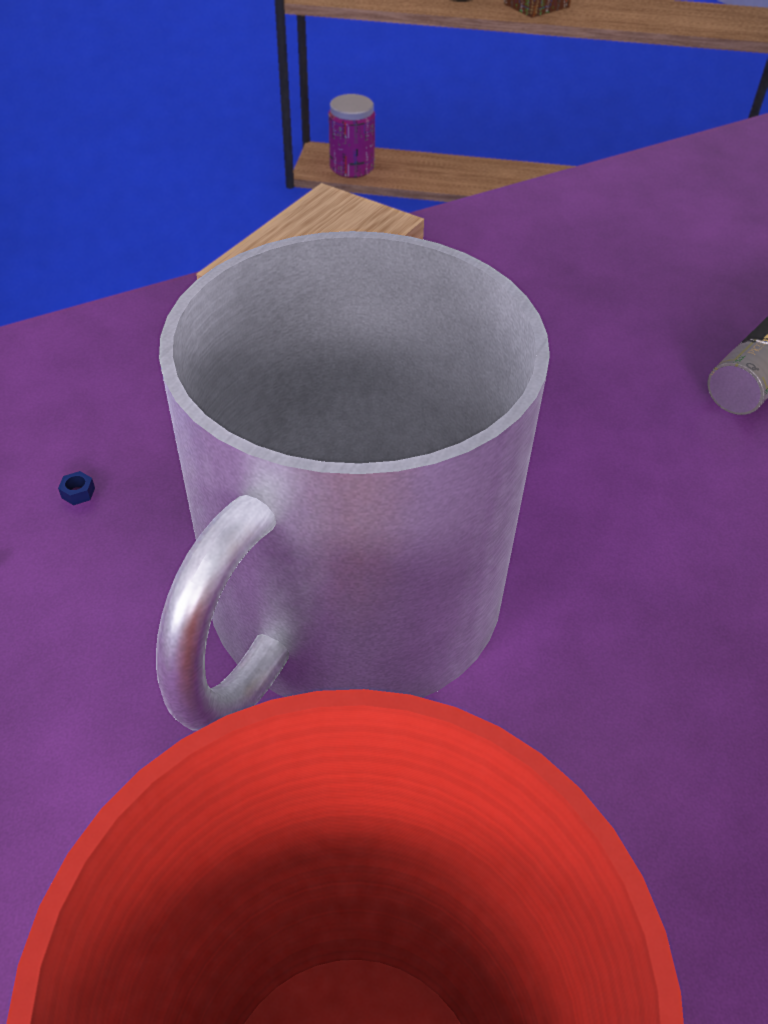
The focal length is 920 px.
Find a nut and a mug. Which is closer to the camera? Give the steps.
Nut: at (73, 483), depth ~ 30.2 cm
Mug: at (338, 532), depth ~ 19.5 cm
Comparison: 19.5 < 30.2
Closer: mug
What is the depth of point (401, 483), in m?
0.185
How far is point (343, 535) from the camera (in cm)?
19.5
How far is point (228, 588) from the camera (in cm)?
23.0
